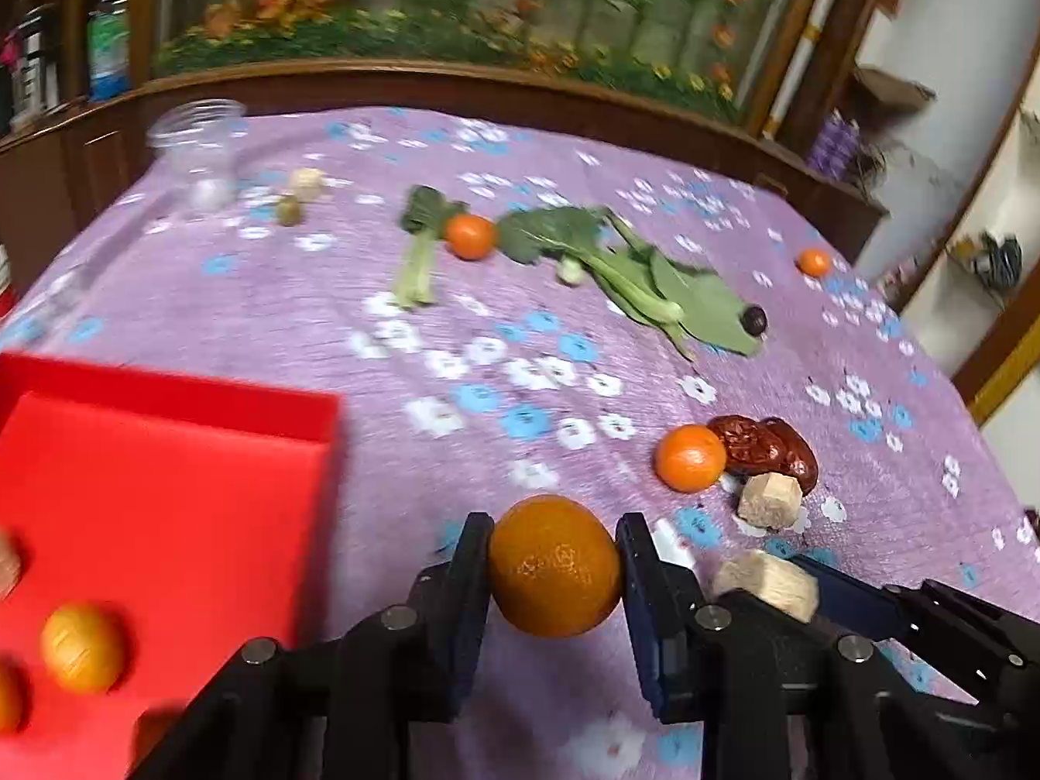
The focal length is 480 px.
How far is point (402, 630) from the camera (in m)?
0.074
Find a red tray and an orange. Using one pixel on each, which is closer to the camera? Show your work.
Red tray: at (176, 503), depth ≈ 14.8 cm
Orange: at (555, 570), depth ≈ 9.7 cm
Compare the depths: 9.7 < 14.8
Closer: orange
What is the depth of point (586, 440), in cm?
22.6
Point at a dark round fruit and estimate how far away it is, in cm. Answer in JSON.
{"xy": [753, 318], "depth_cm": 33.7}
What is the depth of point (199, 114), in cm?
24.1
